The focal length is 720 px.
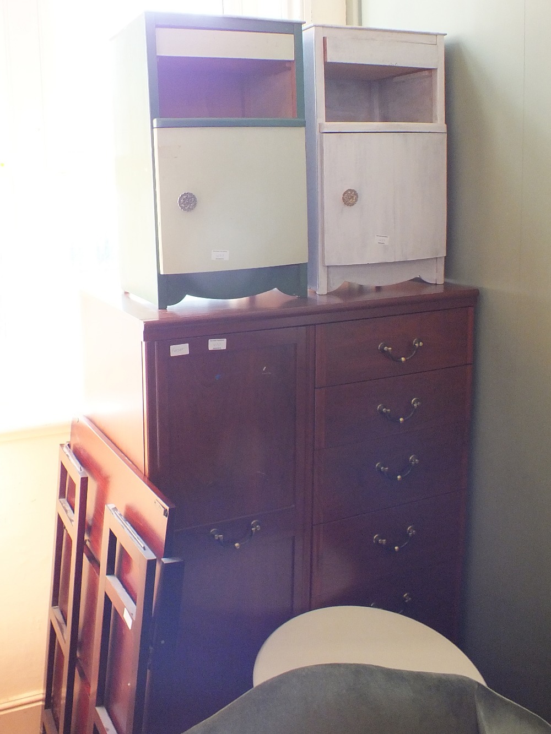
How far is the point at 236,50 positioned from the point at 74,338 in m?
0.84

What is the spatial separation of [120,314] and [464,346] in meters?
0.81

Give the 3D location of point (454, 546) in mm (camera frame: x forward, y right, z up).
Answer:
(1833, 455, -456)

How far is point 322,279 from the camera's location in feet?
5.39

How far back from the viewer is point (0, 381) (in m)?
1.81

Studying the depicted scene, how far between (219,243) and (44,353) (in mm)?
663

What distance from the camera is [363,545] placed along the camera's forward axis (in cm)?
168

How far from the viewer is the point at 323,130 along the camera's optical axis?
158 cm

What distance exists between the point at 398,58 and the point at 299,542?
1120mm

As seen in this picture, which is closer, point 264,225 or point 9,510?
point 264,225

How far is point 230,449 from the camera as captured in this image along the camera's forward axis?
1470 millimetres

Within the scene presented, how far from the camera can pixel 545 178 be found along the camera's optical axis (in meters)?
1.53

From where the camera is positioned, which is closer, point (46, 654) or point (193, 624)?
point (193, 624)

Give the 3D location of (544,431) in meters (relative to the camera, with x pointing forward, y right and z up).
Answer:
(1.62, 0.60, -0.14)

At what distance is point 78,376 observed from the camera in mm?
1895

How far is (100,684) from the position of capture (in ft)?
4.64

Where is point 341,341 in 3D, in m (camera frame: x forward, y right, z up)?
(1.55, 0.14, 0.05)

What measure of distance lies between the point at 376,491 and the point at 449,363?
349 millimetres

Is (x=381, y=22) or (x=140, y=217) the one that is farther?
(x=381, y=22)

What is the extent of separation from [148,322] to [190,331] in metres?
0.09

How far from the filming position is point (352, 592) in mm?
1691
